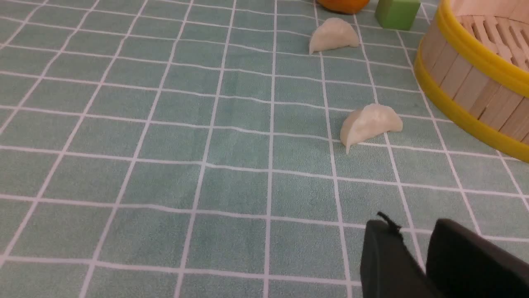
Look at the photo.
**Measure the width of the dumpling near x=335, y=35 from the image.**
3.2cm

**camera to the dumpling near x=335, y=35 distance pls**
39.5cm

